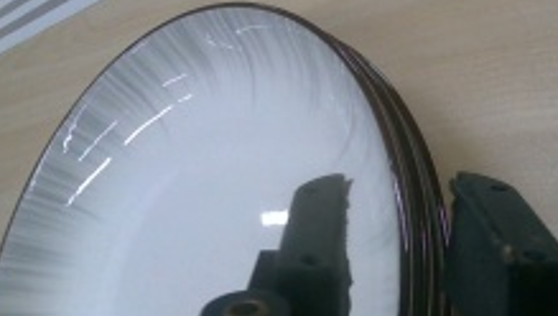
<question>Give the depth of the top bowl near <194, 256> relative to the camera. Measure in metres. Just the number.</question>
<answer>0.215</answer>
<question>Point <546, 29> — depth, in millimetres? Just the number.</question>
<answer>157</answer>
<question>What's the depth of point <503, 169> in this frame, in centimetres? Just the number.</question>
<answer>15.4</answer>
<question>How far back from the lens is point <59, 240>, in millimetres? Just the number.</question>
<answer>236</answer>
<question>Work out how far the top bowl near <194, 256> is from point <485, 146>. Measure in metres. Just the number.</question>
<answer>0.116</answer>
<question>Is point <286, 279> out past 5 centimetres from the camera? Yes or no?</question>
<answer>Yes</answer>
